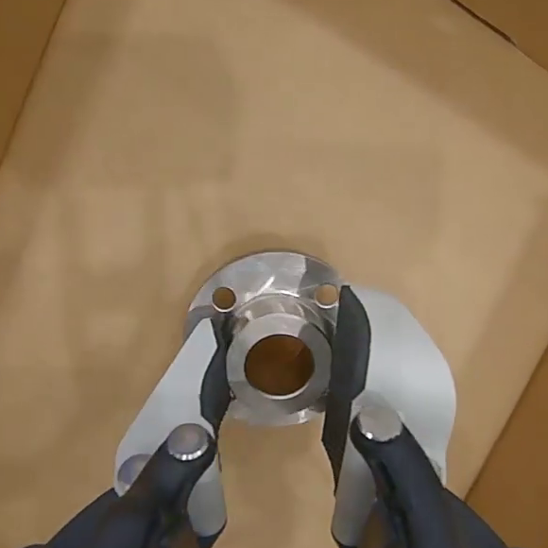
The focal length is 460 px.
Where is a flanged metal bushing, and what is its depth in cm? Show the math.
Position in the image: (273, 367)
Endpoints: (248, 422), (271, 252)
Apparent size = √((271 − 248)² + (422 − 252)²) = 172 px
True size ≈ 5.4 cm
Depth = focal length × true size ÷ apparent size = 460 × 5.4 ÷ 172 = 14.4 cm
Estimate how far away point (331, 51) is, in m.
0.141
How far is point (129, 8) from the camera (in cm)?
13.2
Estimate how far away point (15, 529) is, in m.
0.160
